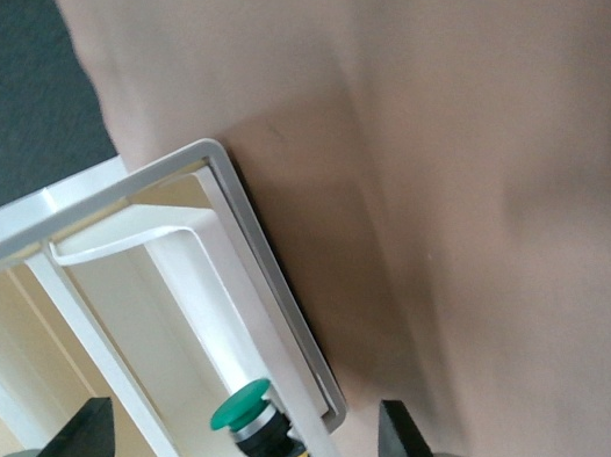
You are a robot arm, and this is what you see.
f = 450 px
Hand cam up/down from the gripper's centerline for the white divider bar seen at x=59, y=289:
Up
the white divider bar seen at x=59, y=289 offset left or right of the fingertips:
Left by 5 in
distance from fingertips to the round green cap seen at x=243, y=406:
3 in
the white divider bar seen at x=59, y=289 forward separation from the jaw tips along the gripper's axis:
6 in
